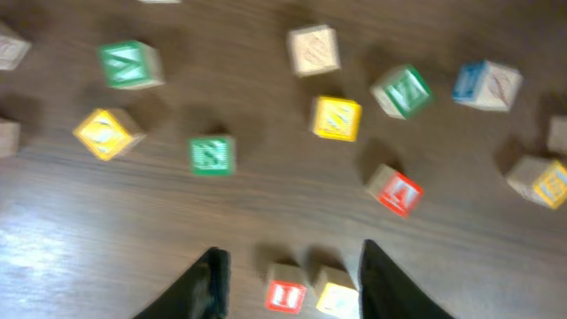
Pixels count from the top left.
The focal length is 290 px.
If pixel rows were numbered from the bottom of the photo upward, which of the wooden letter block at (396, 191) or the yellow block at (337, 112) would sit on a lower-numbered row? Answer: The wooden letter block
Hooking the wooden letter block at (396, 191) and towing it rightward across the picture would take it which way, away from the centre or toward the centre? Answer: Away from the centre
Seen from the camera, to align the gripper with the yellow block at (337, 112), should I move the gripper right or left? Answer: Right
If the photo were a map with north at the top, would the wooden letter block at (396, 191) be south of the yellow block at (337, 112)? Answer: Yes
